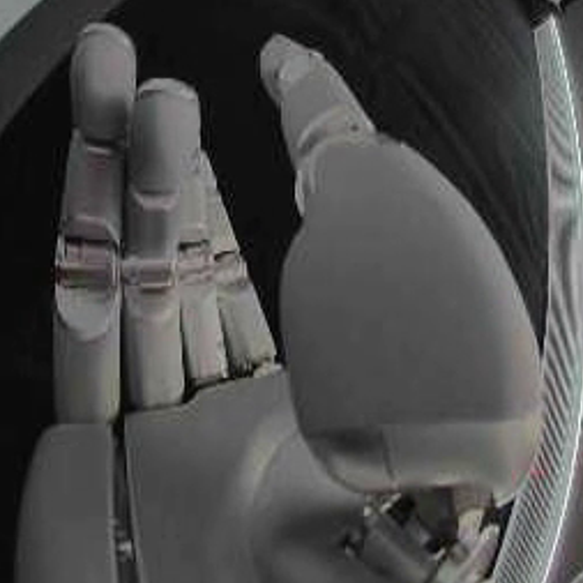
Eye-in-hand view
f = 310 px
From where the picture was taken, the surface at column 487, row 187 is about 106.8 centimeters away.
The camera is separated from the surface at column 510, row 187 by 118.0 centimeters.
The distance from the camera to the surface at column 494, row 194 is 109.4 centimeters.
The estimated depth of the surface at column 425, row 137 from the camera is 89.3 centimeters.
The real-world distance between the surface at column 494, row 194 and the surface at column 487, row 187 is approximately 5.9 centimeters.
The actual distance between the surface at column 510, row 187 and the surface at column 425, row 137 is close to 63.9 centimeters.
